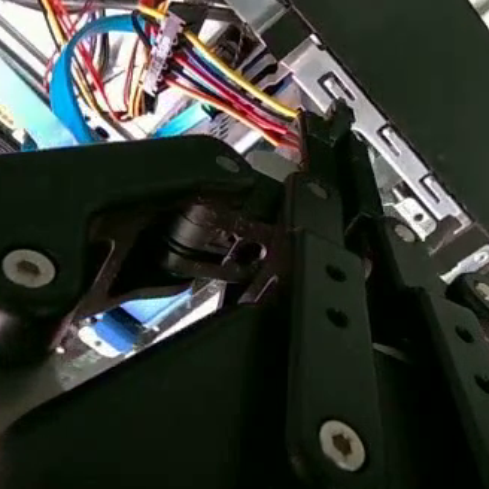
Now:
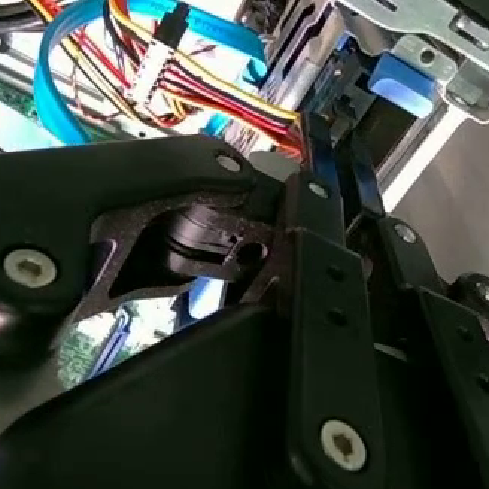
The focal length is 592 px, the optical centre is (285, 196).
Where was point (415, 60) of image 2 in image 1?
hidden
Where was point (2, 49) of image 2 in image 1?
out of view
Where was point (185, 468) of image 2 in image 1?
on the gripper
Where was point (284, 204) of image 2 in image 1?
on the gripper
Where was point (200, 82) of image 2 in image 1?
moved
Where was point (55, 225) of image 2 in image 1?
on the gripper
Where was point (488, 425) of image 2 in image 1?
on the gripper
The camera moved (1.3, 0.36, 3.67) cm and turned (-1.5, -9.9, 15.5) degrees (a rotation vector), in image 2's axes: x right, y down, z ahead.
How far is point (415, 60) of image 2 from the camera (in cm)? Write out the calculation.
Same point in image 1: hidden, so can't triangulate
Depth ~ 14.5 cm
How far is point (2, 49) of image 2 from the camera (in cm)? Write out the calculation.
Same point in image 1: out of view, so can't triangulate
Depth ~ 29.3 cm
